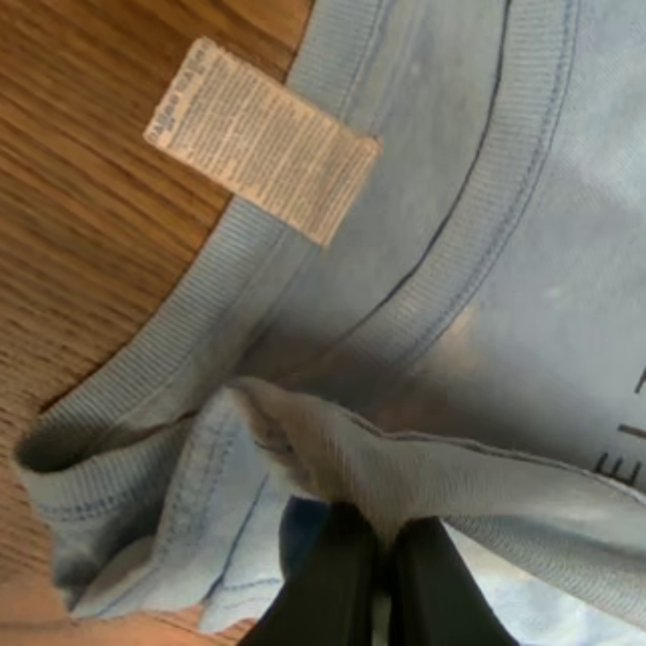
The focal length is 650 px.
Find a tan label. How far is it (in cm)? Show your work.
Position in the image: (233, 123)
Endpoints: (170, 86), (355, 196)
Span in the image = √((355 − 170)² + (196 − 86)²) = 215 px
Real span ≈ 4.8 cm
Distance = focal length × real span / span in the image = 650 × 4.8 / 215 = 14.5 cm
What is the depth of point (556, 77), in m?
0.16
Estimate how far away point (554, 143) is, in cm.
16.3
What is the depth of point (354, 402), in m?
0.17
